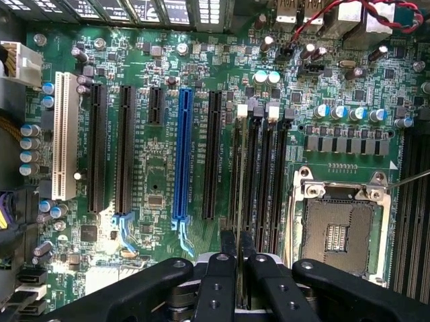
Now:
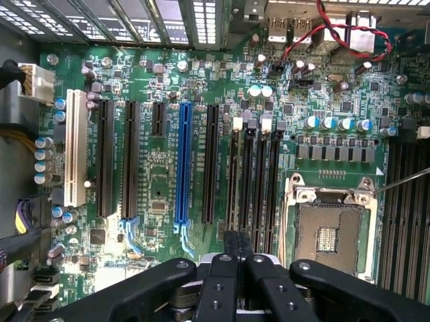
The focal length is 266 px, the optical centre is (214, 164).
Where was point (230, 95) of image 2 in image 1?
[234, 81]
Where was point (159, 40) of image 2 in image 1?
[157, 20]
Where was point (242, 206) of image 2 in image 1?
[246, 201]
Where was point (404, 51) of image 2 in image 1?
[422, 35]
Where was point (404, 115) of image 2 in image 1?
[421, 105]
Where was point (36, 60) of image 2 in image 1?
[22, 40]
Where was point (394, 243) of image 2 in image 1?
[408, 242]
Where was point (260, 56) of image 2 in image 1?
[267, 38]
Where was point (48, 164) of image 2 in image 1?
[34, 154]
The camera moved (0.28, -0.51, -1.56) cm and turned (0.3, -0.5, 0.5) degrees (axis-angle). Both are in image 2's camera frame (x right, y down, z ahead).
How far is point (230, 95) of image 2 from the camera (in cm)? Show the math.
In image 1: (234, 81)
Lens distortion: small
With the camera's turn undone = (234, 81) rotated by (-0.3, 0.5, -0.5) degrees = (236, 82)
Parallax in y = 82 − 95 = -13 px
Pixels from centre = 82 − 164 = -82 px
Depth = (focal length × move down − pixels from centre × move ahead) ÷ parallax = (266 × (-0.51) − (-82) × (-1.56)) ÷ (-13) = (-135.66 − 127.92) ÷ (-13) = -263.58 ÷ (-13) = 20.3 cm
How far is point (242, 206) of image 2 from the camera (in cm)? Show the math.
In image 1: (246, 201)
Lens distortion: small
With the camera's turn undone = (246, 201) rotated by (-0.3, 0.5, -0.5) degrees = (249, 202)
Parallax in x = 249 − 242 = 7 px, too small to triangulate
Depth by eye ≈ 20.4 cm
